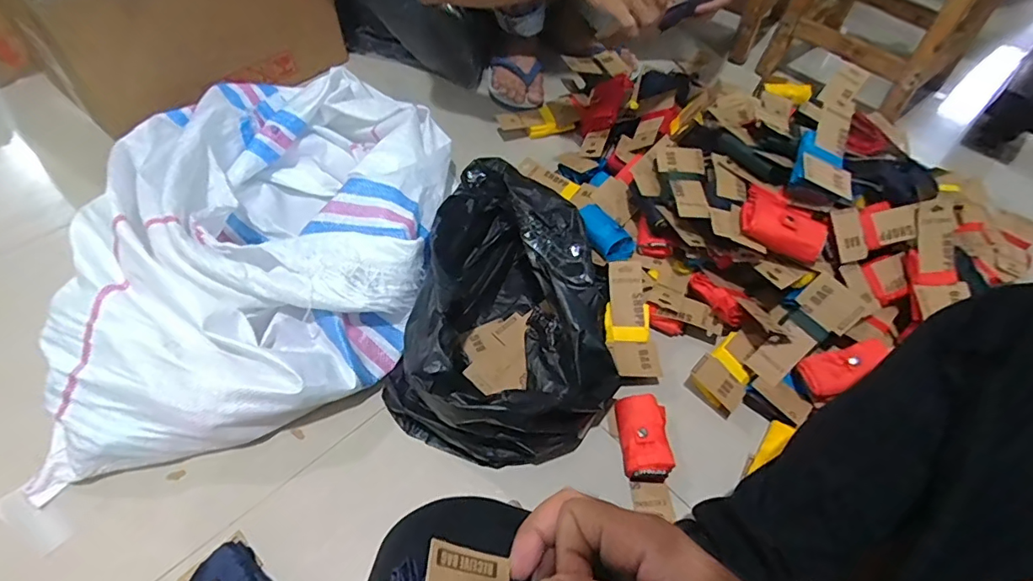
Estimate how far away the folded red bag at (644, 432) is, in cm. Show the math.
Opposite edges: (636, 394), (652, 482)
Real size ~ 11.1 cm
Size in the image = sqrt((652 - 636)**2 + (482 - 394)**2) = 89 px
Focal length ~ 520 px
Distance from the camera = focal length * real size / size in the image = 520 * 11.1 / 89 = 64.9 cm
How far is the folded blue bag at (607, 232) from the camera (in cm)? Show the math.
Opposite edges: (579, 209), (631, 257)
Real size ~ 11.0 cm
Size in the image = sqrt((631 - 579)**2 + (257 - 209)**2) = 71 px
Distance from the camera = focal length * real size / size in the image = 520 * 11.0 / 71 = 80.6 cm
